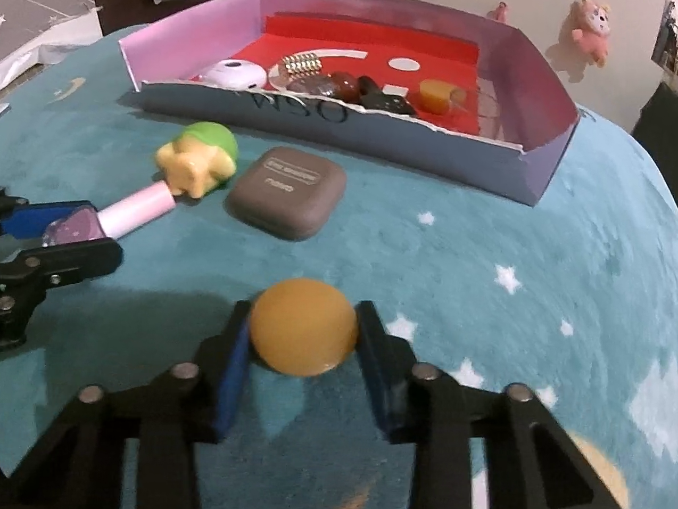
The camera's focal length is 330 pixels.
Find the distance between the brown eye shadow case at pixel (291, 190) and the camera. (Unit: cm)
15 cm.
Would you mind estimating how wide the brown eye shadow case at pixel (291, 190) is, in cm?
5 cm.
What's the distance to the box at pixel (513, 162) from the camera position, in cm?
14 cm.
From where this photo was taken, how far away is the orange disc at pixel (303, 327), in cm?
11 cm.
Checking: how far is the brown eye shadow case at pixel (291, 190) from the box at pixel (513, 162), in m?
0.12 m.
